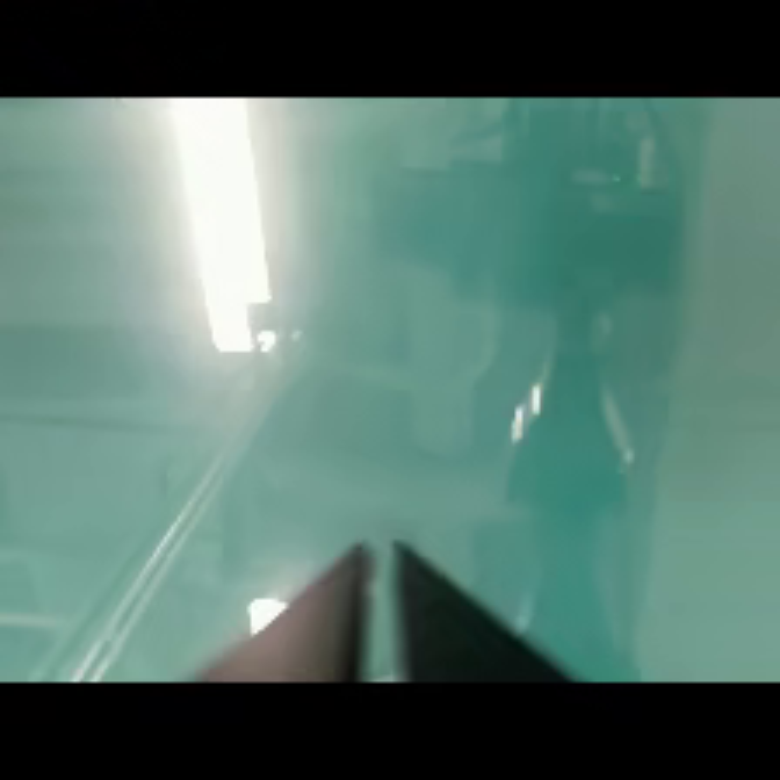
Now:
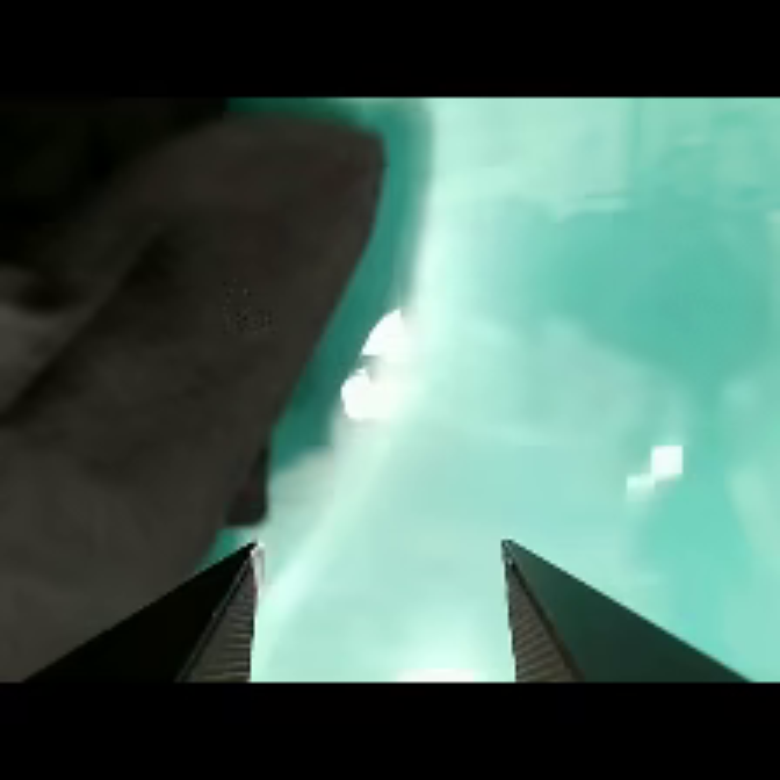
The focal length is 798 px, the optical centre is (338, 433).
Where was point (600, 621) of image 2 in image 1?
on the gripper
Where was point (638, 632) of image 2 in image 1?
on the gripper
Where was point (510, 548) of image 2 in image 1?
on the gripper
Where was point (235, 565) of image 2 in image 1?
on the gripper
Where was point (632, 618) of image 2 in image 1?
on the gripper
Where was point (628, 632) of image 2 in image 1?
on the gripper
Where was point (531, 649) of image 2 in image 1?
on the gripper
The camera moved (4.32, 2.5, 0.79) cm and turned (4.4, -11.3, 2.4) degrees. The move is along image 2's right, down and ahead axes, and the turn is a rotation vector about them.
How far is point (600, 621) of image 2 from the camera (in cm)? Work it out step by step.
Same point in image 1: it moves with the camera, so can't triangulate
Depth by eye ≈ 12.1 cm
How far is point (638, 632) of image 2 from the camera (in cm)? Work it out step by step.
Same point in image 1: it moves with the camera, so can't triangulate
Depth by eye ≈ 11.7 cm
